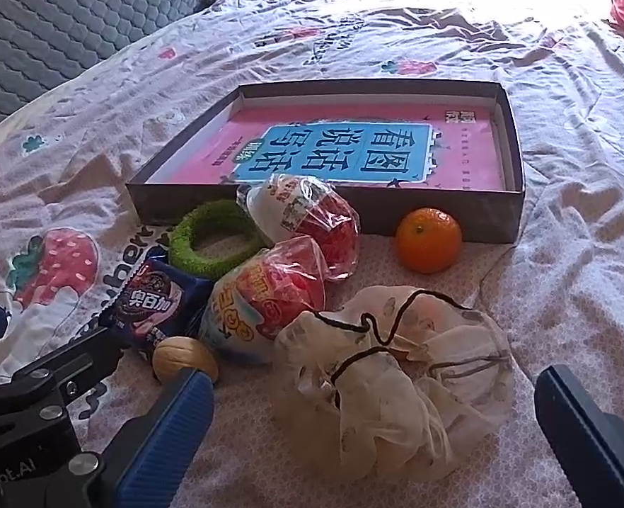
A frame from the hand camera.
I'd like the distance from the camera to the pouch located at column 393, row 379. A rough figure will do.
15 cm.
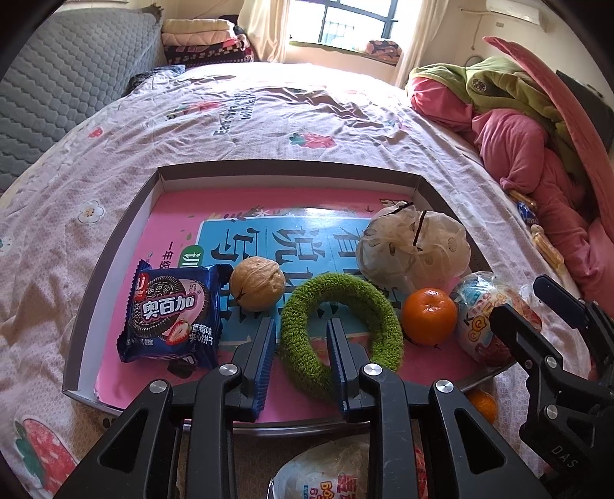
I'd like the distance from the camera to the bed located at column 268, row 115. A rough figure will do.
37 cm.
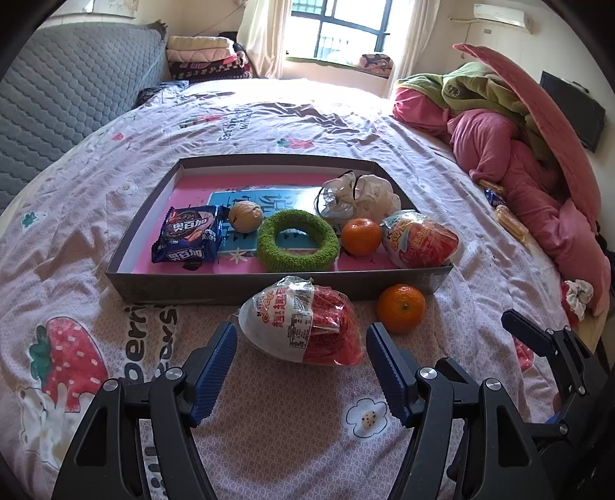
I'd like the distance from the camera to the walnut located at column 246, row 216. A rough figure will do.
21 cm.
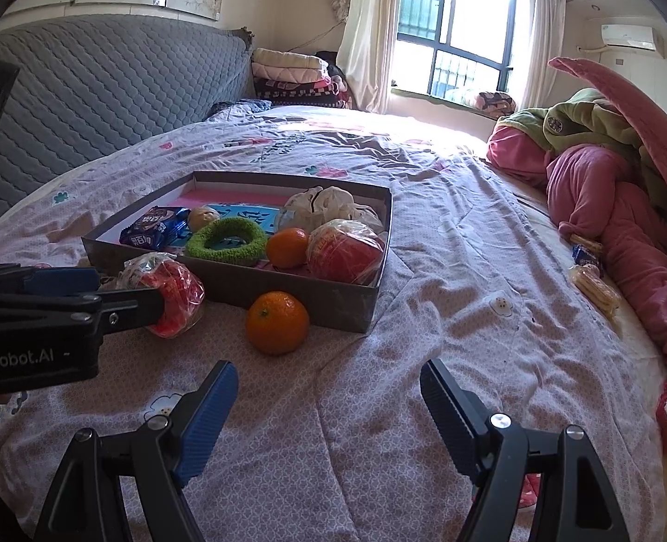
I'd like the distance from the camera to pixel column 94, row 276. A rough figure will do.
14 cm.
